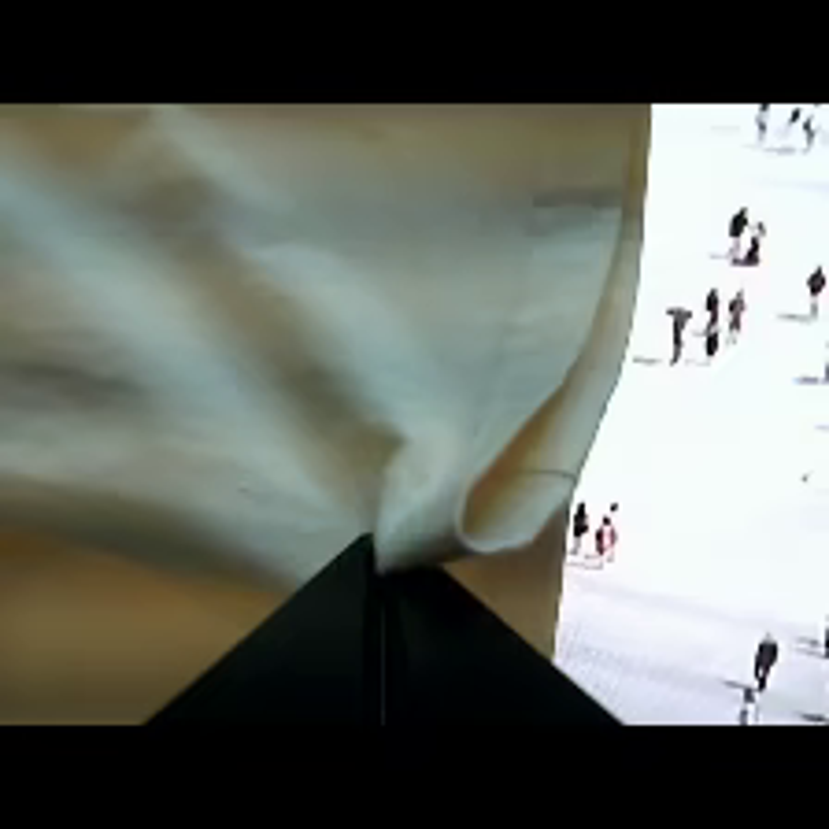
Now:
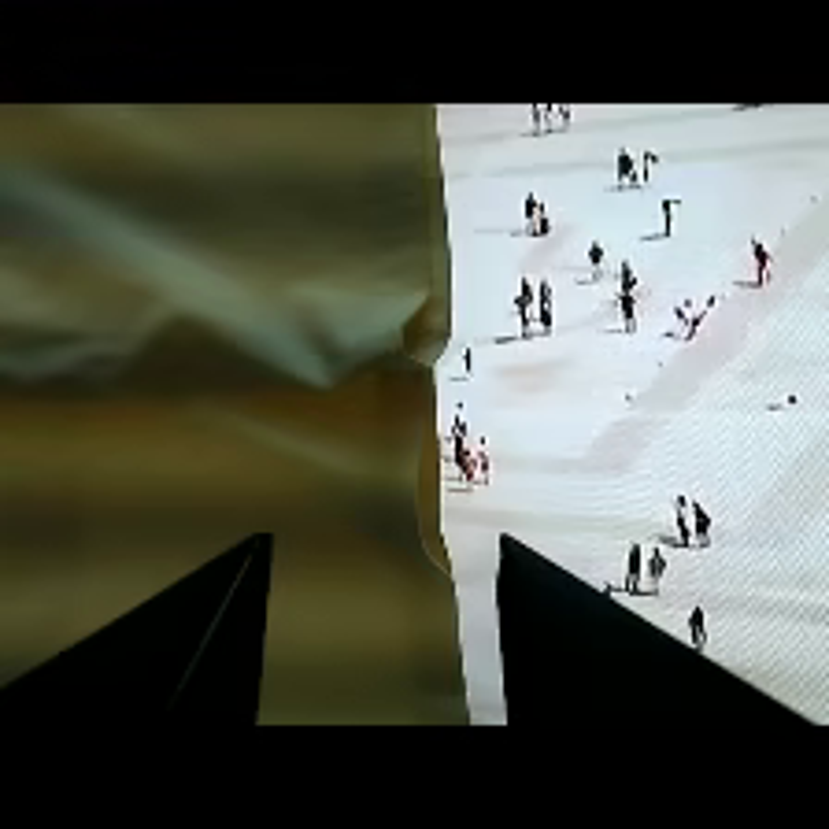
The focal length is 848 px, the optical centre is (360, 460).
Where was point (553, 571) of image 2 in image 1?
on the gripper
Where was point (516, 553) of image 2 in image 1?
on the gripper
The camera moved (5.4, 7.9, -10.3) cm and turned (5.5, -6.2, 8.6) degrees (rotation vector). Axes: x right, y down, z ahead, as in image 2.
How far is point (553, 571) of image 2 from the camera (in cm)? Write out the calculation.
In image 1: it moves with the camera, so can't triangulate
Estimated depth ≈ 14.6 cm
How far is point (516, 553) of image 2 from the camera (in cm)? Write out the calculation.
In image 1: it moves with the camera, so can't triangulate
Estimated depth ≈ 15.6 cm
